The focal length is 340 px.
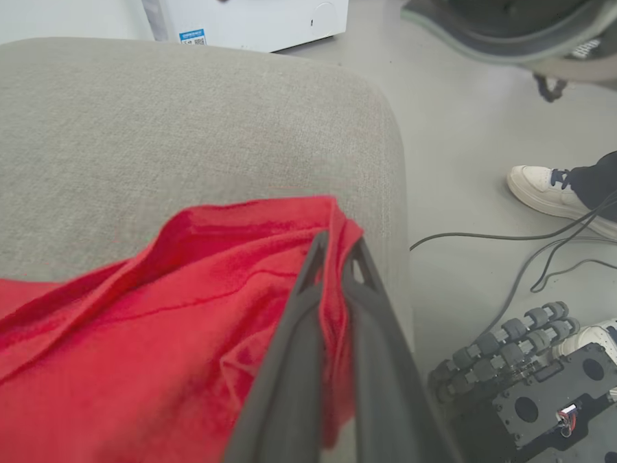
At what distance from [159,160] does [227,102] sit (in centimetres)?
8.9

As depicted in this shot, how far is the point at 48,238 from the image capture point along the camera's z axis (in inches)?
8.09

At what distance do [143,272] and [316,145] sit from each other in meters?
0.158

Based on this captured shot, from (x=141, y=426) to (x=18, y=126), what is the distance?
0.844 ft

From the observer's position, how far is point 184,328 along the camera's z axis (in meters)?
0.161

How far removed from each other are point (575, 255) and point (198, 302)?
0.912 m

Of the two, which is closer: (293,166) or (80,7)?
(293,166)

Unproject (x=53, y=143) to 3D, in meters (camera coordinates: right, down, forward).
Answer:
(-0.185, -0.064, 0.260)

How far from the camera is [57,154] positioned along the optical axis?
25.3cm

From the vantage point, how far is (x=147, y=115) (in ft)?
0.938

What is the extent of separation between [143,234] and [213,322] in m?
0.085

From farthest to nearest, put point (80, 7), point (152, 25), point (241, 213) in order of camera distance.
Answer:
point (152, 25)
point (80, 7)
point (241, 213)

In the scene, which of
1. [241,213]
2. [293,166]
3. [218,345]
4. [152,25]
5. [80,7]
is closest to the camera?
[218,345]

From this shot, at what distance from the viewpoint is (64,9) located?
67.3 centimetres

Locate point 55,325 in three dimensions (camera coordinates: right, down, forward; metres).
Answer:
(-0.119, 0.044, 0.173)

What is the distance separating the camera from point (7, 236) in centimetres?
20.6

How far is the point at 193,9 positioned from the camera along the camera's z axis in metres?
0.984

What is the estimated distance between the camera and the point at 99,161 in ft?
0.817

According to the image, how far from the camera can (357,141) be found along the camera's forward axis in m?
0.282

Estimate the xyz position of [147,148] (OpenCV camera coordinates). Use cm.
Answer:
(-11.8, -6.1, 26.1)

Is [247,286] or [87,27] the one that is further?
[87,27]

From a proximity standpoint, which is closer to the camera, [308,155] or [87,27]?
[308,155]

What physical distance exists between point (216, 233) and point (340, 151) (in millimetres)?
131
